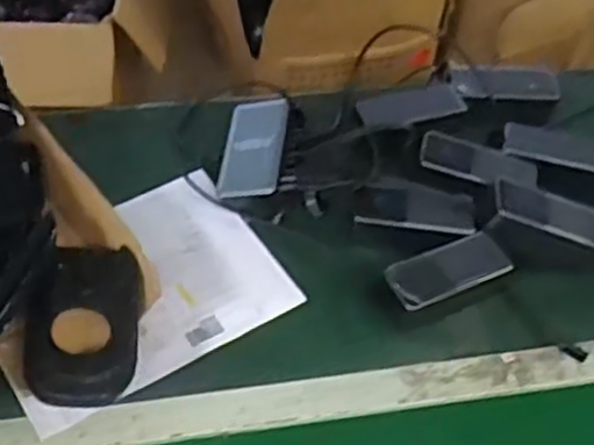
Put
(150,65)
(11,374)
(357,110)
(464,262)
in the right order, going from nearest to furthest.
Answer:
(11,374)
(464,262)
(357,110)
(150,65)

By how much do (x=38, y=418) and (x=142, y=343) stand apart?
4.58 inches

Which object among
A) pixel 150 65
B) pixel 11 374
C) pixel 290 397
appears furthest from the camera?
pixel 150 65

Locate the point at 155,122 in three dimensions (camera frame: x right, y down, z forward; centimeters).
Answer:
(-16.8, -11.8, 95.9)

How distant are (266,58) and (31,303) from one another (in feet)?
3.847

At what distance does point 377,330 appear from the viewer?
33.03 inches

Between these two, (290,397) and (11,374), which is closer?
(11,374)

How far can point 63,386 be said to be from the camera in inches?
26.49

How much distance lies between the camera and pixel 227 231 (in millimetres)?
882

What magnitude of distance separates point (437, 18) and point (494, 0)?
13.5 cm

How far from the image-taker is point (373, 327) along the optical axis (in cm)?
84.0

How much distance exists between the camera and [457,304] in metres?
0.879

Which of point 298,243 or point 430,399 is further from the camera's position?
point 298,243

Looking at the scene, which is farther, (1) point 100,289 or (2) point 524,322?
(2) point 524,322

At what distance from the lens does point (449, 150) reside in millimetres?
921

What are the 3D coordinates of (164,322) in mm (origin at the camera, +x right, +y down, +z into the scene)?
(-130, 98, 799)

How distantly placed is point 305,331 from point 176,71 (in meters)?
1.113

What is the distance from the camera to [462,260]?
0.843m

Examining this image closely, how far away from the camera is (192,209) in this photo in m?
0.888

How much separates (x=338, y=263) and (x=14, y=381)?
348 millimetres

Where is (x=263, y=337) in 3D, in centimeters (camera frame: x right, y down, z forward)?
(-3.4, 11.5, 81.7)

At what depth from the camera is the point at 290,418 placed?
0.753 m

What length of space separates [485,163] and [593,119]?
183mm
